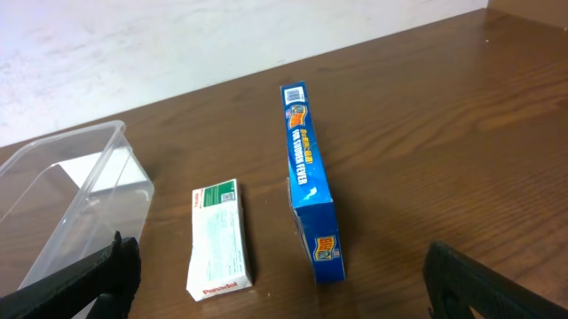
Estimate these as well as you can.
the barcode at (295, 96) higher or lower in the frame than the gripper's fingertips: higher
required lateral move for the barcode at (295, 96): right
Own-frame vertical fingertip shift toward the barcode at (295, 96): up
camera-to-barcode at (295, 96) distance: 27.6 cm
